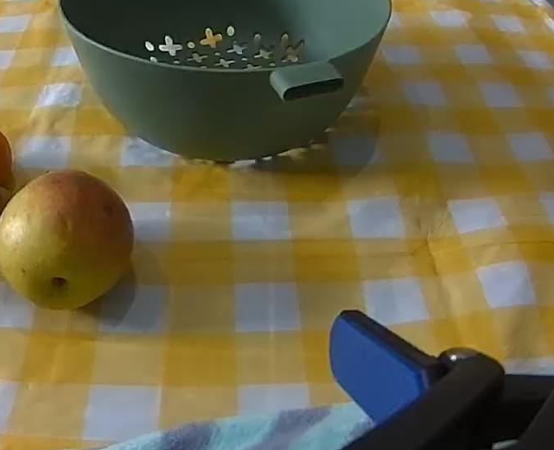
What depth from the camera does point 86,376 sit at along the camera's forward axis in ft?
0.848

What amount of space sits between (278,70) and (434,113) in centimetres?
16.7

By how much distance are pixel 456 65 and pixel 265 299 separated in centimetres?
26.4

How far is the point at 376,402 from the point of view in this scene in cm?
11.8

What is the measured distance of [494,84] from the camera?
0.441 m

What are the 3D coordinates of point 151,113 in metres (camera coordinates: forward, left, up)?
(0.310, 0.064, 0.057)

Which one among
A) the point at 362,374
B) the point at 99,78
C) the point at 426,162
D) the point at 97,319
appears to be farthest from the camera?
the point at 426,162

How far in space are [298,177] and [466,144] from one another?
120 mm

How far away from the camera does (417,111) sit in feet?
1.339

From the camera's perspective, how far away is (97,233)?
25.3 centimetres

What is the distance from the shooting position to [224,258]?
0.312 metres

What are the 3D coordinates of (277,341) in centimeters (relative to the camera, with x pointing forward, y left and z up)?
(28.2, -0.1, -5.3)

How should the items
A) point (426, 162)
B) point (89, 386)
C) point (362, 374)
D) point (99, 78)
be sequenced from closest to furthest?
1. point (362, 374)
2. point (89, 386)
3. point (99, 78)
4. point (426, 162)

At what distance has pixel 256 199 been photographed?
0.340 metres

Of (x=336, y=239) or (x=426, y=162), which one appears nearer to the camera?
(x=336, y=239)

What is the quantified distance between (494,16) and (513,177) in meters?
0.226

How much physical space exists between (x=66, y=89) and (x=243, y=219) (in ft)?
0.541

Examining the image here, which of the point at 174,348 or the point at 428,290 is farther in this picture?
the point at 428,290

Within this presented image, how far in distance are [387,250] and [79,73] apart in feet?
0.813

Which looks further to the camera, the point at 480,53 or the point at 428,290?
the point at 480,53

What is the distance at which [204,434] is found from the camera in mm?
199

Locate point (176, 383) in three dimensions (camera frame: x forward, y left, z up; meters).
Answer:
(0.262, 0.042, -0.069)

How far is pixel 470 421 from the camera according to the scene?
0.086 meters
